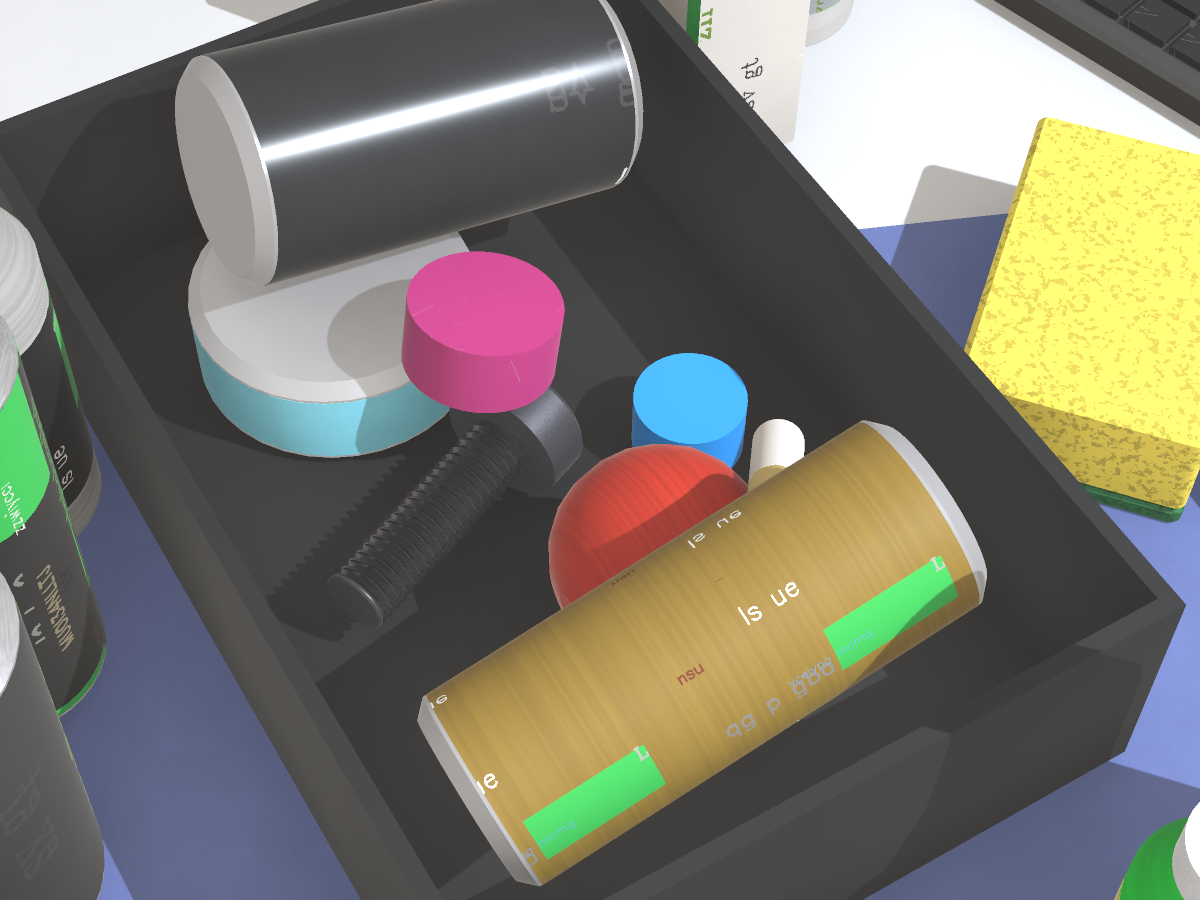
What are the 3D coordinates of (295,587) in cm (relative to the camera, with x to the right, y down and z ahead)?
(-8.7, 3.9, 63.7)

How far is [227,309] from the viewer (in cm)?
65.1

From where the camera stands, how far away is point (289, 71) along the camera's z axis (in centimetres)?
60.8

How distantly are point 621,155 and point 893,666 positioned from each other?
0.167 m

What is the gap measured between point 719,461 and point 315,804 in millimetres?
140

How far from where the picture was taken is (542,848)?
51.6 centimetres

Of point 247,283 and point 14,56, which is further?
point 14,56

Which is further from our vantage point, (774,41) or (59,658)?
(774,41)

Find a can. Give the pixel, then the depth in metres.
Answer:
(704, 650), 0.515 metres

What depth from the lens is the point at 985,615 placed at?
634 millimetres

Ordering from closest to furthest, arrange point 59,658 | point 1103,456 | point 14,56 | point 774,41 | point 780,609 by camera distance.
point 780,609, point 59,658, point 1103,456, point 774,41, point 14,56

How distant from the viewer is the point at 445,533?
621mm

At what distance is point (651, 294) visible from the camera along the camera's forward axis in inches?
27.66

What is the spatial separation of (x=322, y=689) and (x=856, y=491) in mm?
175

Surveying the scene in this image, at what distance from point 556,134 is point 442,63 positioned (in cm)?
3.9

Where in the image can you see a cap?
(482, 331)

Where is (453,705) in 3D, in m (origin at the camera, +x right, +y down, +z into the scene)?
(-0.034, 0.059, 0.521)

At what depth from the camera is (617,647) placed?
1.696 ft

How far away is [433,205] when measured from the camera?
62.8 cm
